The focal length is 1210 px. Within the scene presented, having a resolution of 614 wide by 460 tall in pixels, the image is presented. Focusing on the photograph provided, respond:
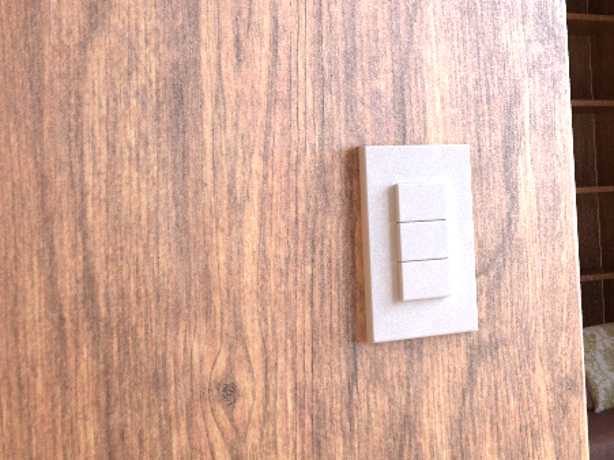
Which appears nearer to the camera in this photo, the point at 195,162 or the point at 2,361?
the point at 2,361

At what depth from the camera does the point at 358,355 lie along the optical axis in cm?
77

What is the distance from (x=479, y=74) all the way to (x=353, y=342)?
203 millimetres

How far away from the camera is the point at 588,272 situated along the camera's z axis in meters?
5.25

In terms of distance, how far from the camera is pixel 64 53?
27.2 inches

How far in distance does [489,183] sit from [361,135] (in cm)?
10

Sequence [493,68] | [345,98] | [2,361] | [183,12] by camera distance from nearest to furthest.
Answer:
[2,361] < [183,12] < [345,98] < [493,68]

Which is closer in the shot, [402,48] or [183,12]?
[183,12]

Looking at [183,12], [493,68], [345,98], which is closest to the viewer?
[183,12]

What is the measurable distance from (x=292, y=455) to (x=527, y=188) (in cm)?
24

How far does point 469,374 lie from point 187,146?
247mm

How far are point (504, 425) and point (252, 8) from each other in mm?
327

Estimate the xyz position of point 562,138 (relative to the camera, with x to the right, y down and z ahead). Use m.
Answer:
(0.18, -0.07, 0.85)

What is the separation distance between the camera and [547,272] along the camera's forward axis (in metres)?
0.84

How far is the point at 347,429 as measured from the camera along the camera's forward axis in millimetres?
770

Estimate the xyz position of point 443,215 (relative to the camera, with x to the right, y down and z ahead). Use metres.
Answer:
(0.09, -0.01, 0.79)

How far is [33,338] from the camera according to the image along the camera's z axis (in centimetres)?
68

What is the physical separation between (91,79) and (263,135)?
109 millimetres

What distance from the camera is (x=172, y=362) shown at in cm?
72

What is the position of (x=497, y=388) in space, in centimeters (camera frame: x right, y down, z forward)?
(13, 11, 82)

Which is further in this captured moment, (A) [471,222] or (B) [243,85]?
(A) [471,222]

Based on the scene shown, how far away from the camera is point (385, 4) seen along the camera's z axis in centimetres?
78

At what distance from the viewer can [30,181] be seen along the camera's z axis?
682 mm
